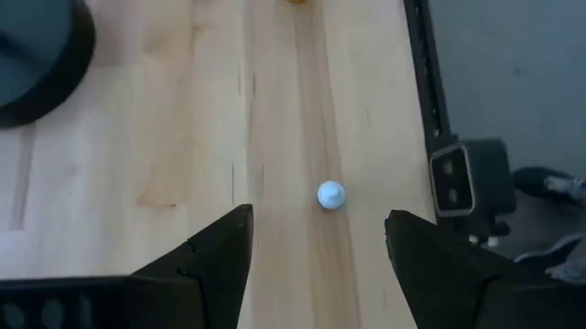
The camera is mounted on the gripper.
1. 2 inches wide hole, the white-capped vial pass or not
A: No
B: Yes
B
2. Tell me the distance from the camera to the white-capped vial.
A: 7.4 inches
B: 5.2 inches
A
3. Taking depth into account, what's the distance between the white-capped vial @ (330, 194) and the black frame rail @ (423, 74)?
A: 16.4 inches
B: 28.7 inches
C: 5.3 inches
D: 9.3 inches
C
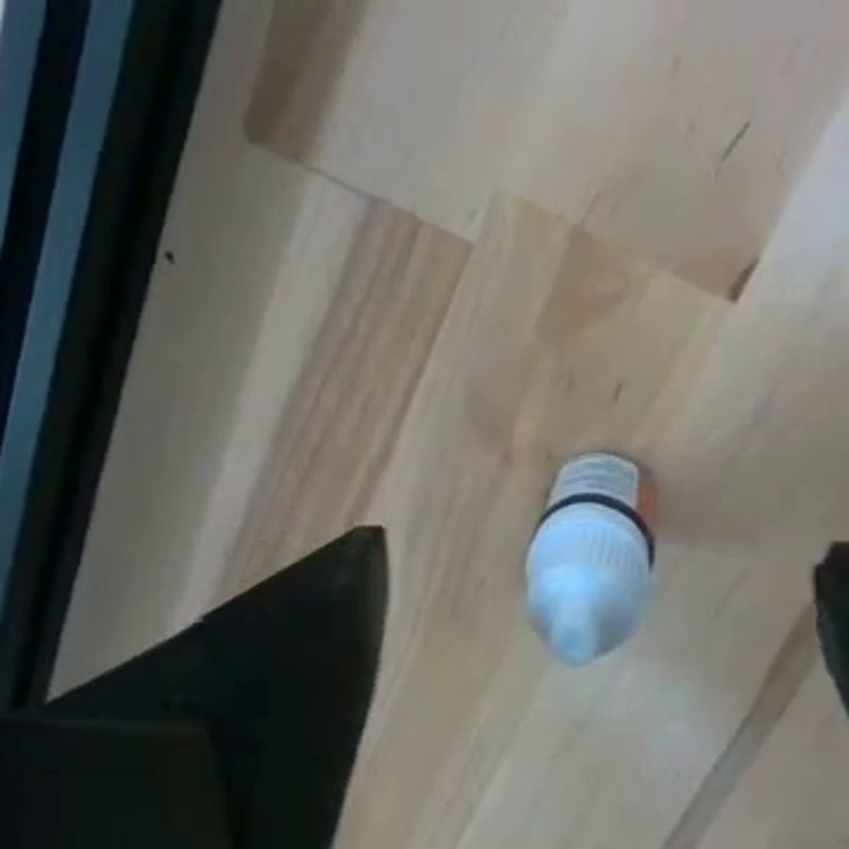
4. Tell me the distance from the camera to the small white-capped bottle.
A: 4.1 inches
B: 1.9 inches
A
